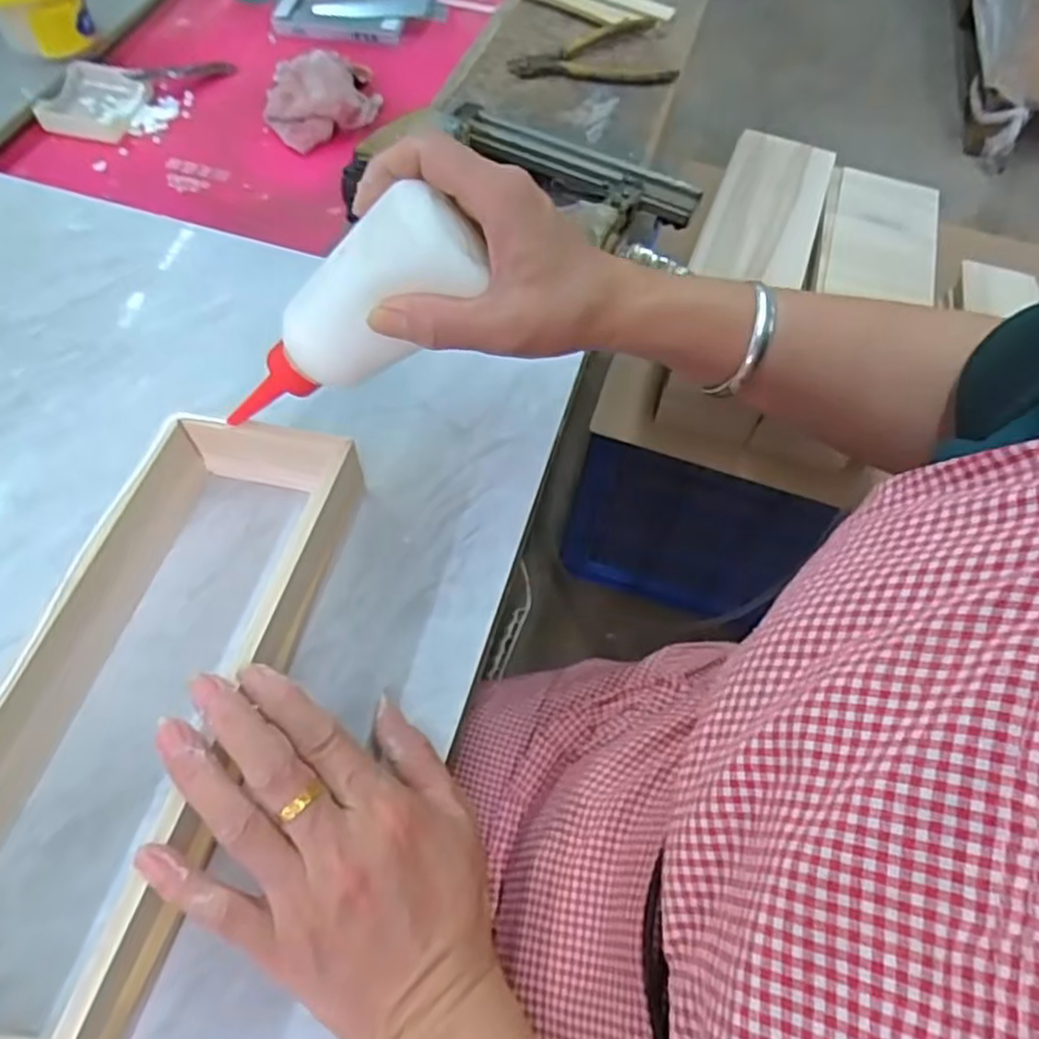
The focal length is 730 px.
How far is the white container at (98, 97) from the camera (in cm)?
63.5
